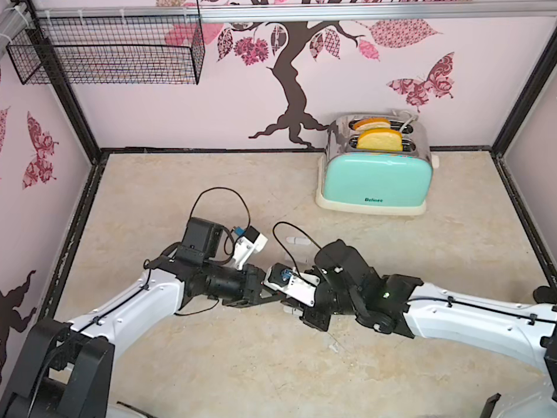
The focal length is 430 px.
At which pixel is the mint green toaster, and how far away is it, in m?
(371, 166), 0.971 m
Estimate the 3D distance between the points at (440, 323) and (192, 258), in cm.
39.0
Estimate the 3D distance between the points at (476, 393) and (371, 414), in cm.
21.5
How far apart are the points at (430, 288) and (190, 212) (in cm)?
39.8
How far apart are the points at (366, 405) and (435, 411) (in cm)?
12.8
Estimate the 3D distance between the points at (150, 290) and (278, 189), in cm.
61.1
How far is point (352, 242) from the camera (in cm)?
104.0
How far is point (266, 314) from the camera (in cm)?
92.3
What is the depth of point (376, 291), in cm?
65.8
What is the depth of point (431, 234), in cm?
105.1
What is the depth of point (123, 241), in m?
1.057
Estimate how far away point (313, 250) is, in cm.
102.5
